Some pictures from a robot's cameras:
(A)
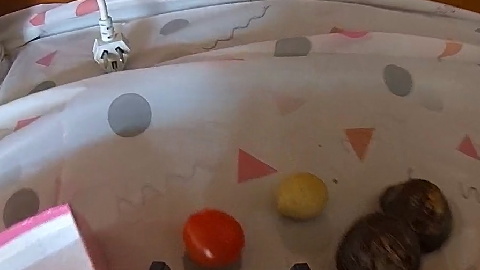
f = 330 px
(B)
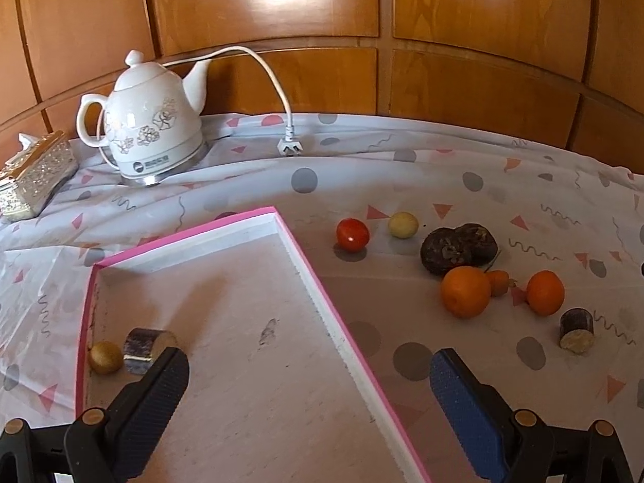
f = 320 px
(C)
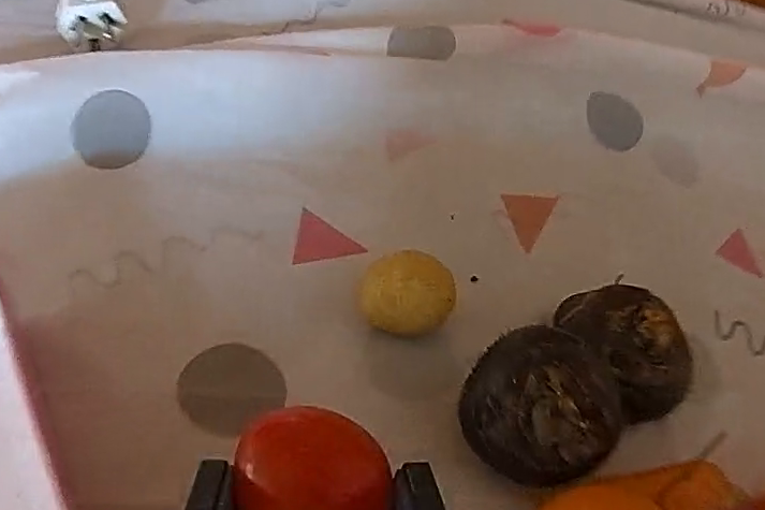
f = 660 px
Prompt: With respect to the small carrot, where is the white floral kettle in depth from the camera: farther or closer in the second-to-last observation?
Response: Farther.

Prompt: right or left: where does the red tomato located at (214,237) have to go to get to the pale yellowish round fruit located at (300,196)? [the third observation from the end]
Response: Right.

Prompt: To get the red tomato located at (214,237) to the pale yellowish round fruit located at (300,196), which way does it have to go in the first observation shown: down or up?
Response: Up.

